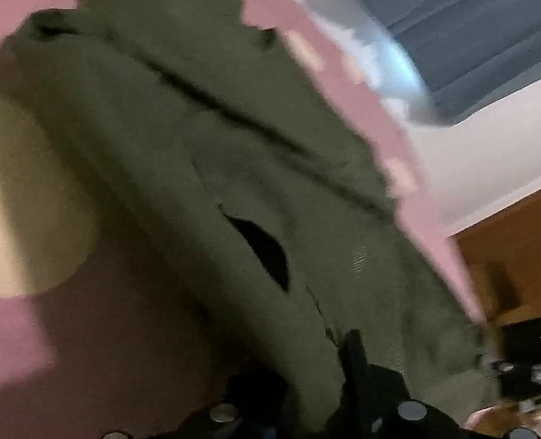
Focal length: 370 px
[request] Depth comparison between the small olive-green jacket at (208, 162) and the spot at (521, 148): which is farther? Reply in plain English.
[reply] The spot at (521, 148), I'd say.
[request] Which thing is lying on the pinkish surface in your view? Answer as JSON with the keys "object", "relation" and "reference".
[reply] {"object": "dark green garment", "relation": "on", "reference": "pinkish surface"}
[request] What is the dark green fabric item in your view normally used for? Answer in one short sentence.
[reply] It is normally worn as clothing.
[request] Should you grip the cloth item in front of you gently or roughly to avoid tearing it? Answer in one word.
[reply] Gently
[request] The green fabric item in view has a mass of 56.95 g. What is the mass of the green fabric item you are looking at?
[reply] 56.95 g
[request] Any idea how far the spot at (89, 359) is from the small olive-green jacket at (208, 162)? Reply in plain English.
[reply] ~14.2 centimeters
